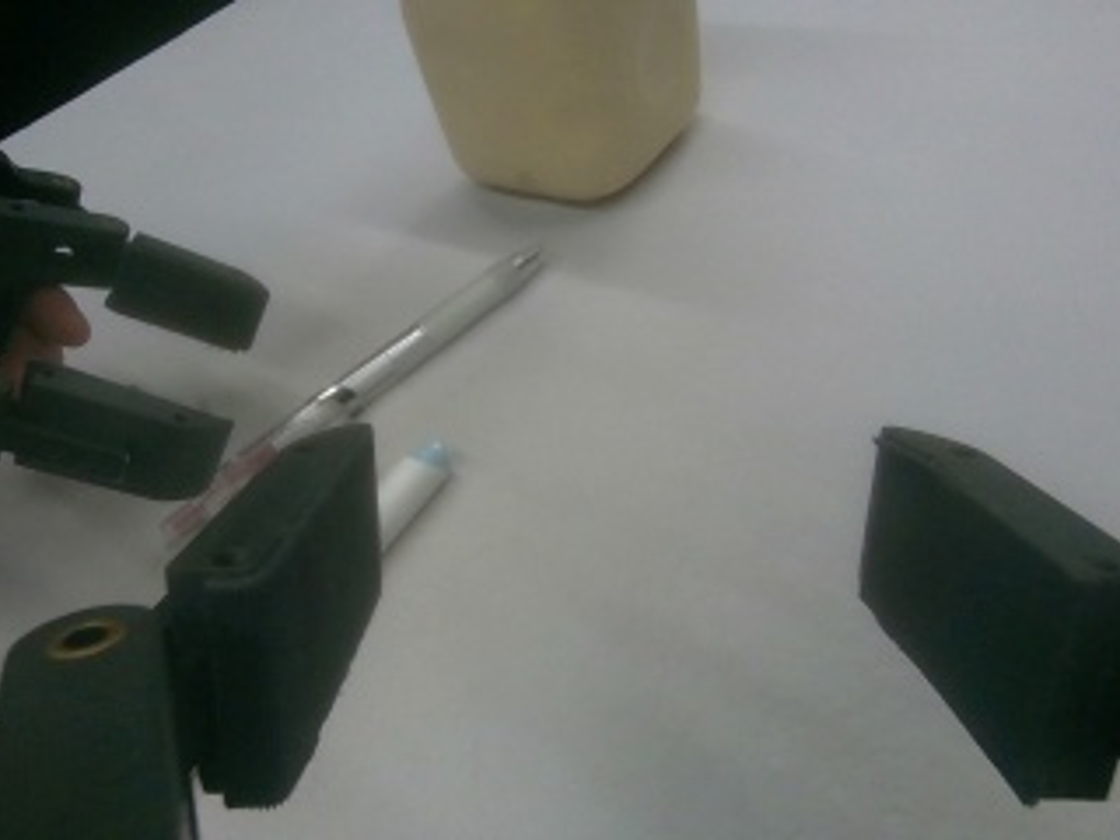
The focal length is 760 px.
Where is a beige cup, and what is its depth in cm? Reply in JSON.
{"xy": [561, 78], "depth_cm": 24.2}
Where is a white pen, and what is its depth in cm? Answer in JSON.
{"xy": [348, 393], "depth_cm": 23.7}
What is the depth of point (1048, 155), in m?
0.248
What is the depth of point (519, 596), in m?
0.182
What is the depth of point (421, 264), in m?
0.285
